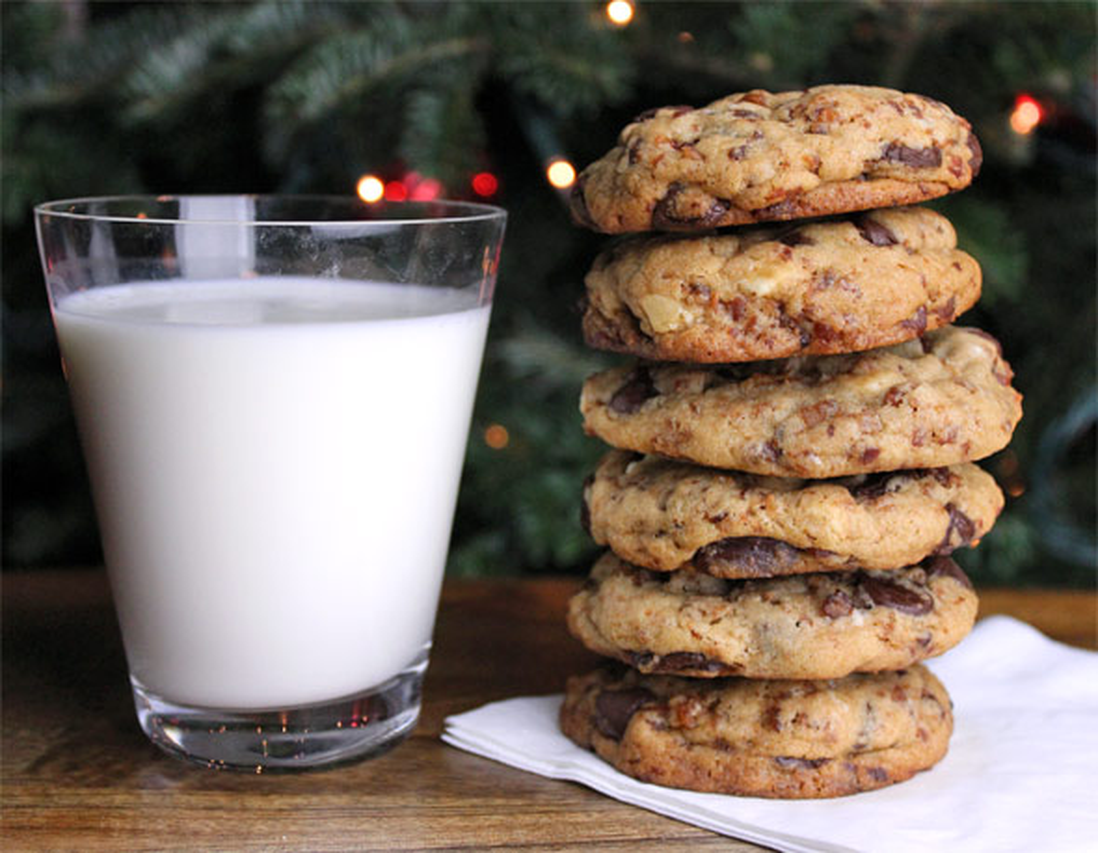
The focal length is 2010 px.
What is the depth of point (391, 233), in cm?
37.2
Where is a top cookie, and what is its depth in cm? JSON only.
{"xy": [776, 161], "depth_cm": 34.5}
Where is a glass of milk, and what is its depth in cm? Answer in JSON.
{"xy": [270, 453], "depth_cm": 36.6}
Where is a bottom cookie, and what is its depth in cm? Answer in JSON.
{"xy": [762, 729], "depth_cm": 36.7}
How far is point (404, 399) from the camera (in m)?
0.38
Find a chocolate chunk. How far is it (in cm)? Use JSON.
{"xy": [747, 557], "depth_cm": 35.6}
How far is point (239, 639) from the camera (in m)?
0.38
